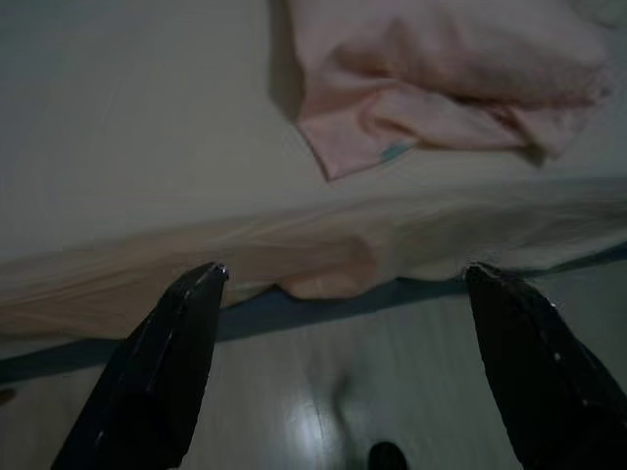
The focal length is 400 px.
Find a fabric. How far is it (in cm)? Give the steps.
Position in the image: (454, 73)
Edges: (306, 89), (606, 70)
Size in the image = √((606 - 306)² + (89 - 70)²) = 301 px
Real size ≈ 33.0 cm
Depth = focal length × real size / size in the image = 400 × 33.0 / 301 = 43.9 cm
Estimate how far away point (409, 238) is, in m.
0.454
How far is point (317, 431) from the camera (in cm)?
72.1
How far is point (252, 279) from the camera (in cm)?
44.9
